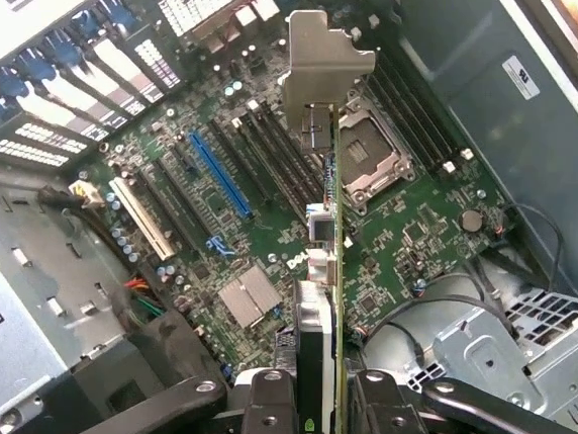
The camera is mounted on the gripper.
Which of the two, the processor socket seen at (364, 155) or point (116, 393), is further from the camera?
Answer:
processor socket seen at (364, 155)
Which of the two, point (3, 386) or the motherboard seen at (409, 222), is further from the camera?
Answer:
motherboard seen at (409, 222)
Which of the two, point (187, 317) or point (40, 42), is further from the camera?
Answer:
point (187, 317)
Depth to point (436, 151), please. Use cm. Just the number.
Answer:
36.5
